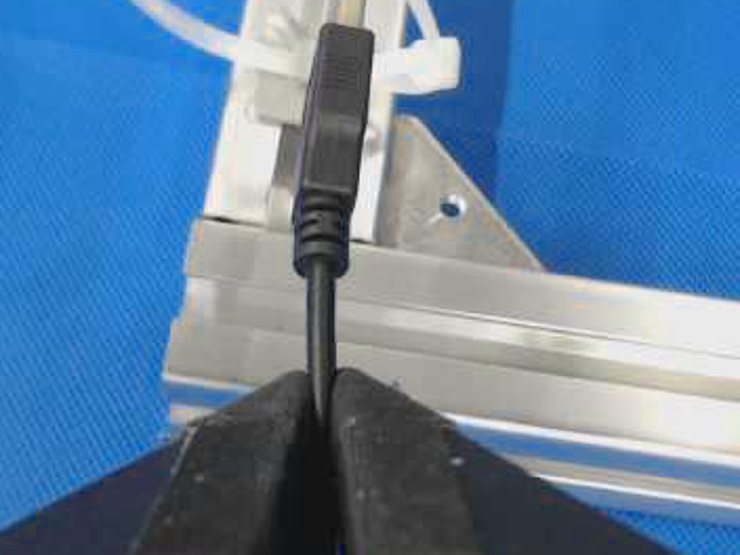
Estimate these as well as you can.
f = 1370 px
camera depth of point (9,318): 9.7 inches.
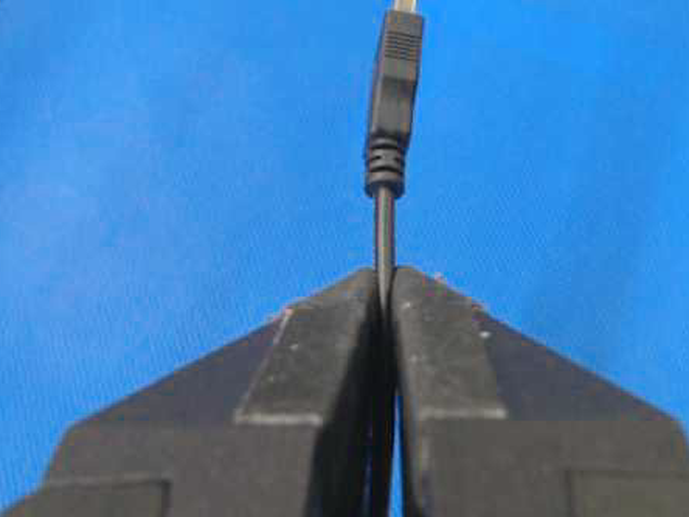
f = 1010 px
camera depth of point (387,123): 6.5 inches.
